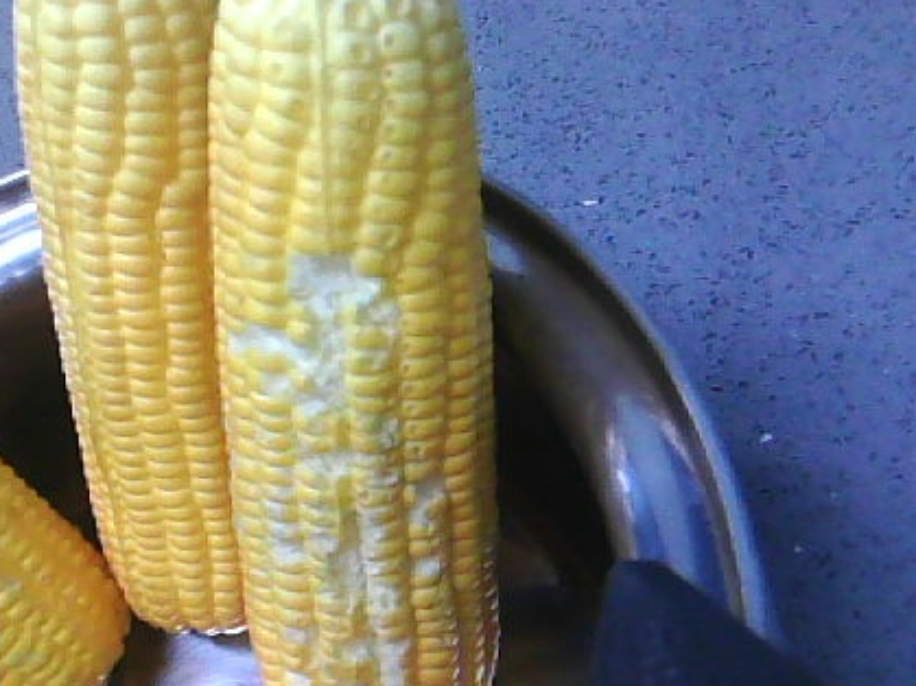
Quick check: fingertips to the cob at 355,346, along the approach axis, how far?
6.2cm
